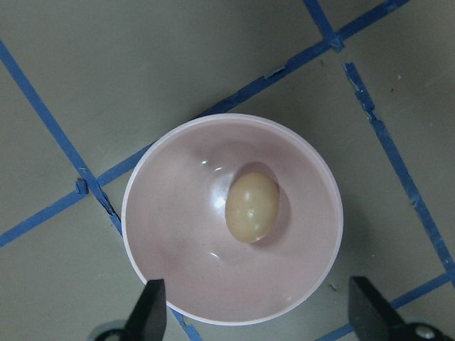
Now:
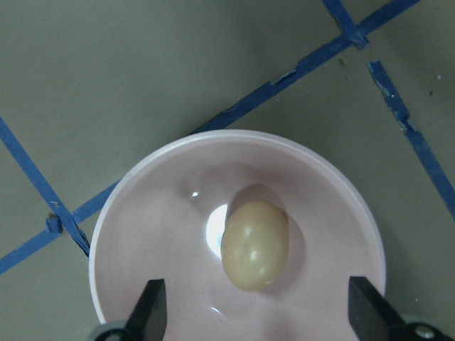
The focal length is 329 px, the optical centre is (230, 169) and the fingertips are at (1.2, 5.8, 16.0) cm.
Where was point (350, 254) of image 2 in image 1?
[320, 216]
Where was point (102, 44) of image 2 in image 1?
[127, 39]
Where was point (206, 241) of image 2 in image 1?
[213, 202]
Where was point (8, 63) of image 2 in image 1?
[47, 52]
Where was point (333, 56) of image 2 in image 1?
[316, 57]
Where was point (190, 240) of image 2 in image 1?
[199, 202]
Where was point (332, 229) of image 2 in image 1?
[309, 198]
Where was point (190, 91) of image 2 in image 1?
[199, 81]
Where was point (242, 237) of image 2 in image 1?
[242, 201]
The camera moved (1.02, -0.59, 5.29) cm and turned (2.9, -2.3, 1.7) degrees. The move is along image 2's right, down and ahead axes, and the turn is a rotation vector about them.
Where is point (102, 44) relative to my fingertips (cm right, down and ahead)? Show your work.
Match in image 1: (127, 39)
Lens distortion: small
Without the rotation = (127, 39) rotated by (-2.9, 2.3, -1.7) degrees = (140, 62)
Shift in x = 140 − 102 = 38 px
Pixels from centre = 140 − 230 = -90 px
Depth = (focal length × move right − pixels from centre × move ahead) ÷ shift = (329 × 1.02 − (-90) × 5.29) ÷ 38 = (335.58 − (-476.1)) ÷ 38 = 811.68 ÷ 38 = 21.4 cm
Right of the camera = (x − centre x) × depth ÷ focal length = (102 − 230) × 21.4 ÷ 329 = -8.3 cm
Down from the camera = (y − centre y) × depth ÷ focal length = (44 − 169) × 21.4 ÷ 329 = -8.1 cm
Offset = (right, down, depth) − fingertips = (-8.3, -8.1, 21.4) − (1.2, 5.8, 16.0) = (-9.5, -13.9, 5.4) cm
Between the fingers? no
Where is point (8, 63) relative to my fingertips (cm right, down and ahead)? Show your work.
Match in image 1: (47, 52)
Lens distortion: small
Without the rotation = (47, 52) rotated by (-2.9, 2.3, -1.7) degrees = (64, 78)
Shift in x = 64 − 8 = 56 px
Pixels from centre = 64 − 230 = -166 px
Depth = (focal length × move right − pixels from centre × move ahead) ÷ shift = (329 × 1.02 − (-166) × 5.29) ÷ 56 = (335.58 − (-878.14)) ÷ 56 = 1213.72 ÷ 56 = 21.7 cm
Right of the camera = (x − centre x) × depth ÷ focal length = (8 − 230) × 21.7 ÷ 329 = -14.6 cm
Down from the camera = (y − centre y) × depth ÷ focal length = (63 − 169) × 21.7 ÷ 329 = -7.0 cm
Offset = (right, down, depth) − fingertips = (-14.6, -7.0, 21.7) − (1.2, 5.8, 16.0) = (-15.8, -12.8, 5.7) cm
Between the fingers? no
